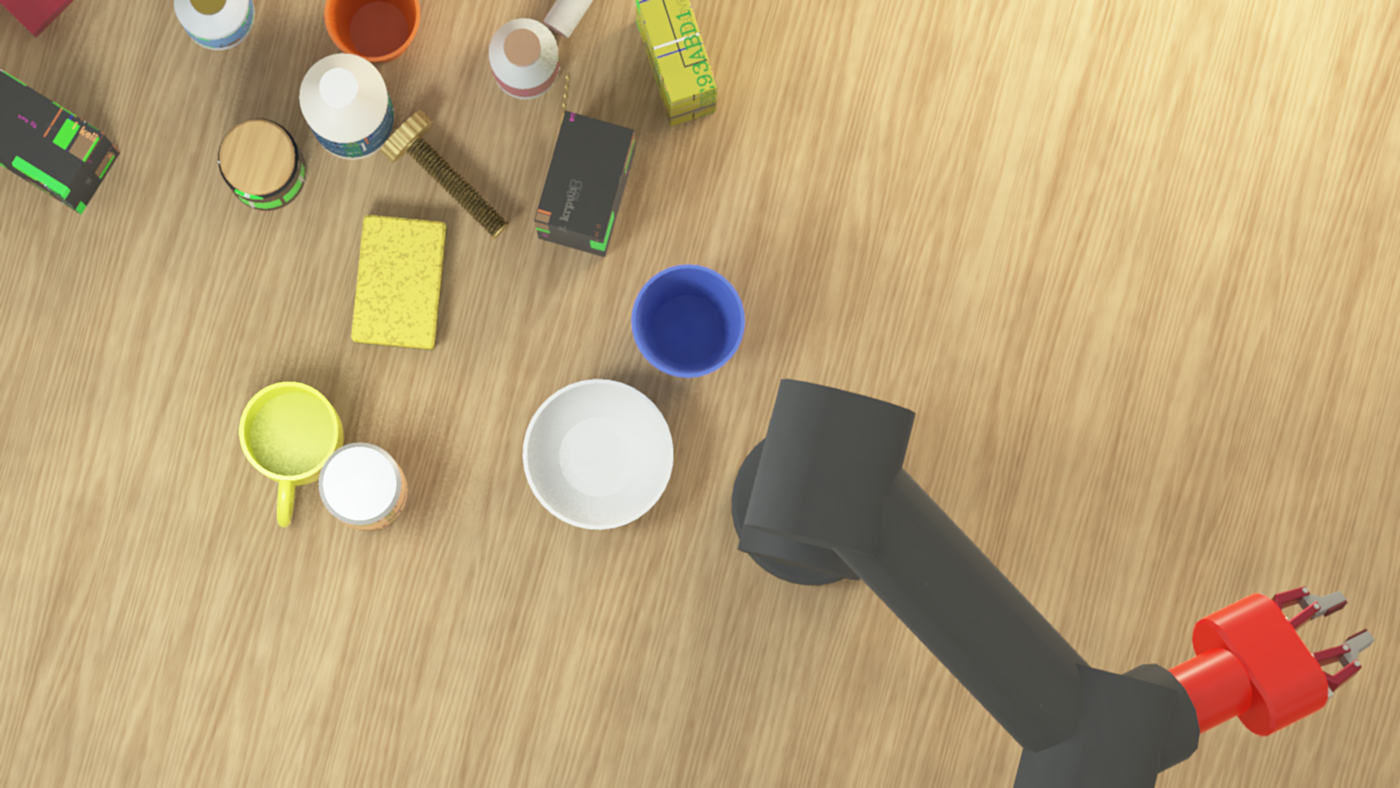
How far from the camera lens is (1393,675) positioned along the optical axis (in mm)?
4996

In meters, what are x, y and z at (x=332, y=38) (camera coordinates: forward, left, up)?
(4.911, 0.296, 0.286)

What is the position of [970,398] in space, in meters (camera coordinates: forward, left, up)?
(5.009, -0.222, -0.004)

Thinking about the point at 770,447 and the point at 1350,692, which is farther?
the point at 1350,692

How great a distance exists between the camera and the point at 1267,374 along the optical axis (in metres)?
5.011

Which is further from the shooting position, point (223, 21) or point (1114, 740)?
point (223, 21)

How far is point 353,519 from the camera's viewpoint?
4.878 meters

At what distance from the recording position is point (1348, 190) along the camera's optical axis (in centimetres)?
502.1

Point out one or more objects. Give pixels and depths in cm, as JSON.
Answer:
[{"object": "cup", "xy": [688, 320], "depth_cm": 500.7}, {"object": "can", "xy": [363, 486], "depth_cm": 487.9}]

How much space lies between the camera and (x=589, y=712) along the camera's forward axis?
4.991m

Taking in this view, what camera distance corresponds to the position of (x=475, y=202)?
4.986 meters

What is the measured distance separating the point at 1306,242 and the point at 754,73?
475 millimetres

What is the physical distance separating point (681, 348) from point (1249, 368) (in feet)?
1.531

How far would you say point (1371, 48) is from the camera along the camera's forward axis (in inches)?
197.98

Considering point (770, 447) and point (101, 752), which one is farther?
point (101, 752)

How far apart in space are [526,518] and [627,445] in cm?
10.2

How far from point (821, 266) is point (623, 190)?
0.572 ft

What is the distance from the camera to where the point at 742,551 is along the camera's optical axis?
4907 millimetres
